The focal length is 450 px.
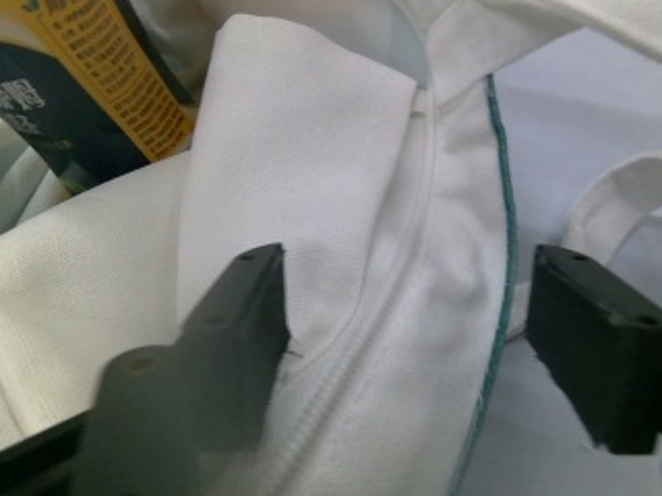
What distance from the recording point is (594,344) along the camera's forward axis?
0.070 m

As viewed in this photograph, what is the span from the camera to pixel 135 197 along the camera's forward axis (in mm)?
126

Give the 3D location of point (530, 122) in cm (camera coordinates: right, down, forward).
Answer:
(8.8, -5.5, 19.0)

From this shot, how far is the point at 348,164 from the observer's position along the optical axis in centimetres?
10.9

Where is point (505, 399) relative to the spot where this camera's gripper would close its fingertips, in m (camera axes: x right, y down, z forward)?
(0.038, 0.041, 0.029)

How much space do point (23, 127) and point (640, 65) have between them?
9.70 inches

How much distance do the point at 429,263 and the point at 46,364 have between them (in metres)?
0.078

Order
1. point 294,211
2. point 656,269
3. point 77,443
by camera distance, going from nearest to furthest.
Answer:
point 77,443 → point 294,211 → point 656,269

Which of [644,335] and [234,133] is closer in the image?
[644,335]

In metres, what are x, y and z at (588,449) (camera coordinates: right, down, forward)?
(0.078, 0.061, 0.129)

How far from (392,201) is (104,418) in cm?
7.2

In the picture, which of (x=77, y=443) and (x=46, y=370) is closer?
(x=77, y=443)

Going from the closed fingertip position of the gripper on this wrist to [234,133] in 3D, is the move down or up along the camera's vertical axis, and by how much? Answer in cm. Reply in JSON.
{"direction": "up", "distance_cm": 3.8}

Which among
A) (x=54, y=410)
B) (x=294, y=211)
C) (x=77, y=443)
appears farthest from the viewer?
(x=294, y=211)

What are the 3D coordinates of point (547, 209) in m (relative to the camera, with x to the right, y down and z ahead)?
(0.084, -0.015, 0.169)

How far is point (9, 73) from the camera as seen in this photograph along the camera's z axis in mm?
119

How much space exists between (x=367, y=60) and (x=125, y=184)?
0.253 ft

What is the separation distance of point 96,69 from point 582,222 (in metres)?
0.160

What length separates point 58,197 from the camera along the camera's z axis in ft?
0.571

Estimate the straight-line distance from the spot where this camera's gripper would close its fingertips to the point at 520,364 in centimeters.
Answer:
6.3

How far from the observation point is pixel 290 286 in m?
0.096

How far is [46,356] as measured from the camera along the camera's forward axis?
8.8 centimetres

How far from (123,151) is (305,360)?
3.96 inches

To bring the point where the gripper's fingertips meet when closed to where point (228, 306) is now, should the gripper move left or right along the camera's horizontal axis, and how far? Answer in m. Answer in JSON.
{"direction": "left", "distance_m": 0.035}

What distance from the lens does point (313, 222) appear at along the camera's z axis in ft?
0.330

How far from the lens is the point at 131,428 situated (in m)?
0.058

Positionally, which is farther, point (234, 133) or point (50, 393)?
point (234, 133)
